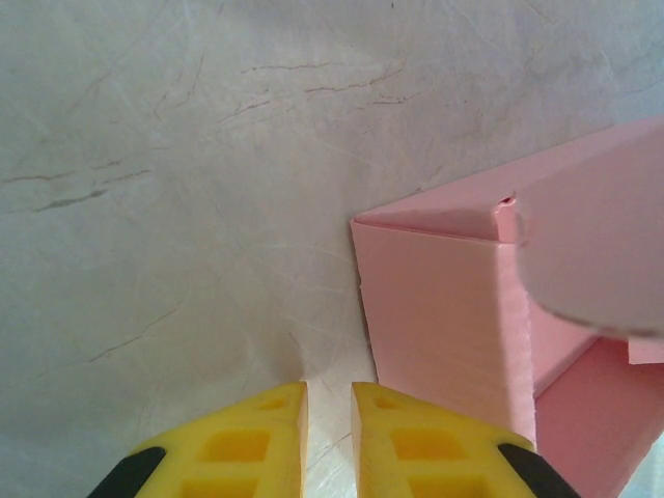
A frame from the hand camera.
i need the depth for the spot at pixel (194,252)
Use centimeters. Around 7.9 cm.
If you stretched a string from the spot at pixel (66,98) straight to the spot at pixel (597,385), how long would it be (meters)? My estimate is 0.206 m.
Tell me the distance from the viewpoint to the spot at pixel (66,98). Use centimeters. 6.3 cm, roughly.
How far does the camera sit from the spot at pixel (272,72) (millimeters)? It's 82 mm away.
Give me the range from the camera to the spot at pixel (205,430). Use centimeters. Approximately 6.9 cm.
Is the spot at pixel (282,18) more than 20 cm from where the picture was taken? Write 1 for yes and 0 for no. 0
